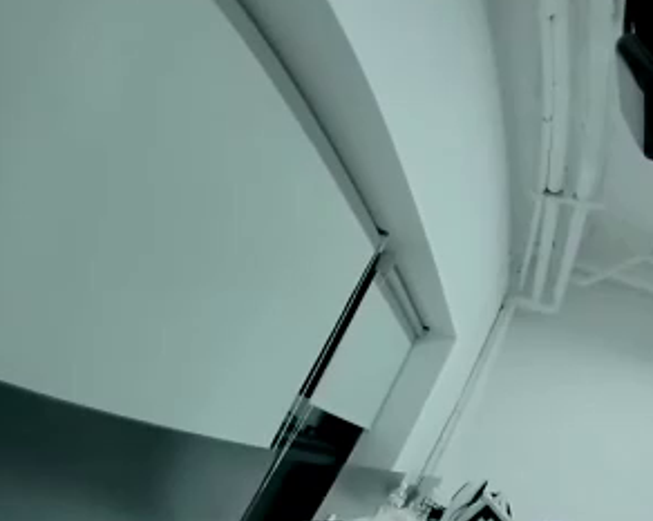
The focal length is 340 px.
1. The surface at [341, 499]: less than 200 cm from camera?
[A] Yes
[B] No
A
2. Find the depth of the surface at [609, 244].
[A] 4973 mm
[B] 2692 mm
B
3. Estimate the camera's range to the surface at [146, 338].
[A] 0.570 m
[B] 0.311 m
A
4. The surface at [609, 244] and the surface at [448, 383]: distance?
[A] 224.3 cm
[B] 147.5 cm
A
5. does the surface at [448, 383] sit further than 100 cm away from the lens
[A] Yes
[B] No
A
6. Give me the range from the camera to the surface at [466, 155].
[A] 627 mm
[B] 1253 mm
B
